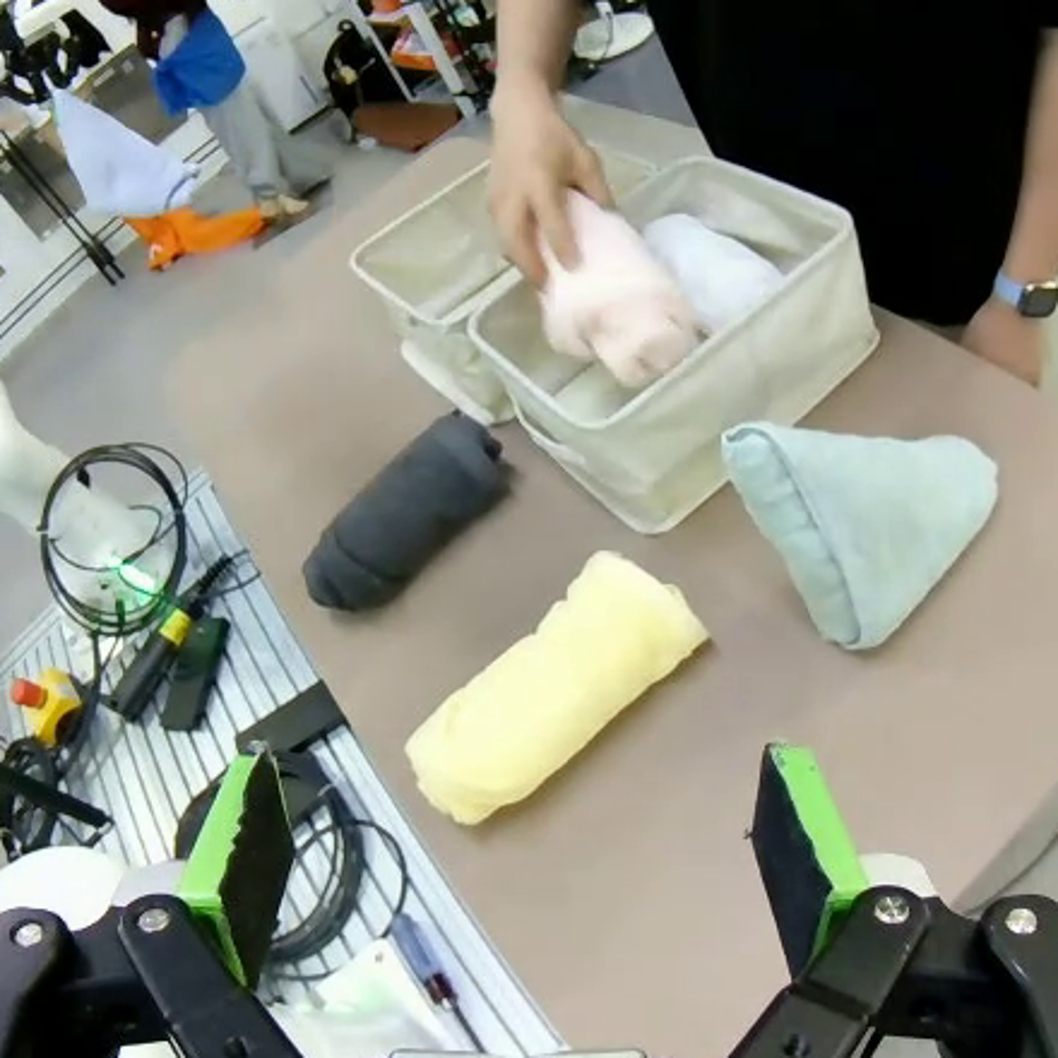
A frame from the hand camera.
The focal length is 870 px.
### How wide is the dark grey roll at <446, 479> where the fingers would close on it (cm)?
8.8

